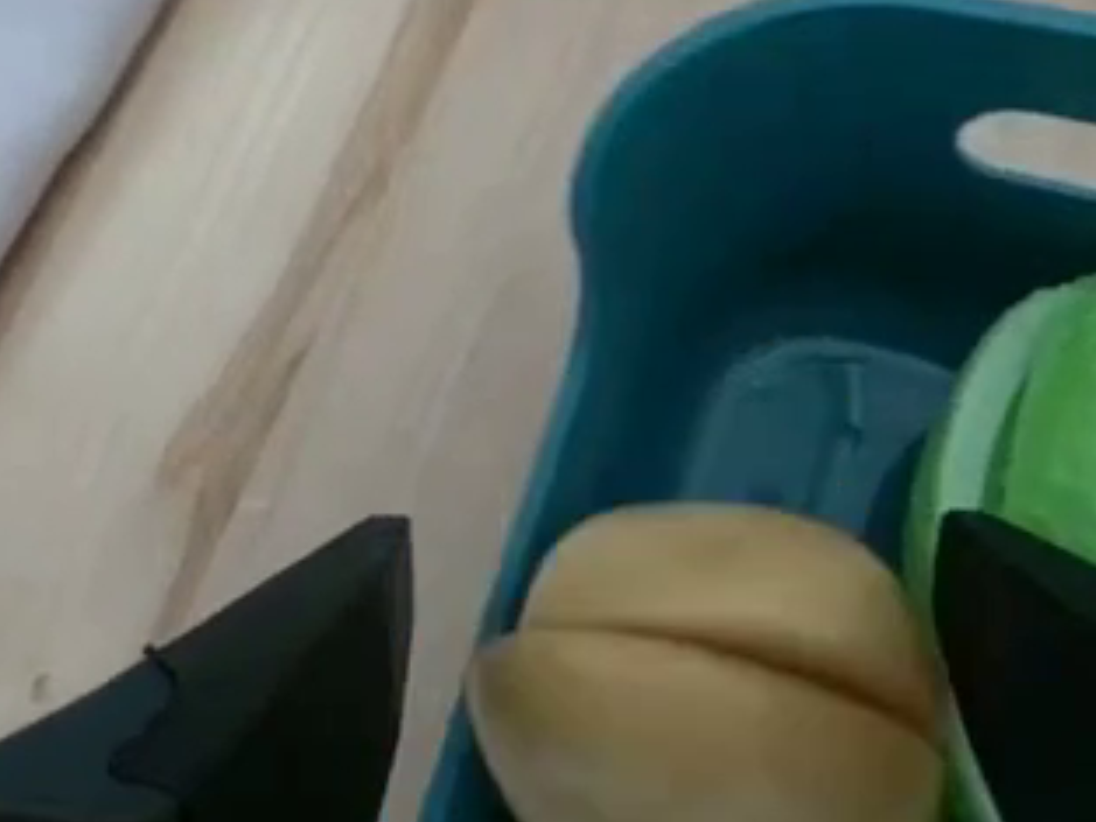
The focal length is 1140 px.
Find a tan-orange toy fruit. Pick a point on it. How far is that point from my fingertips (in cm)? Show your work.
Where the fingertips would meet: pixel (672, 560), depth ≈ 10.9 cm
Tan-orange toy fruit: pixel (702, 697), depth ≈ 9.2 cm
Ahead = object depth − fingertip depth = 9.2 − 10.9 = -1.7 cm
Right of the fingertips ≈ 0.1 cm
Down from the fingertips ≈ 0.9 cm
Total distance = √(ahead² + right² + down²) = √((-1.7)² + 0.1² + 0.9²) = 1.9 cm
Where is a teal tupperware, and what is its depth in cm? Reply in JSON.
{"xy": [810, 253], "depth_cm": 14.0}
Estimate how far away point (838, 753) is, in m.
0.094
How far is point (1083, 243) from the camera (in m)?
0.124
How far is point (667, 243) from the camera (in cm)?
12.7
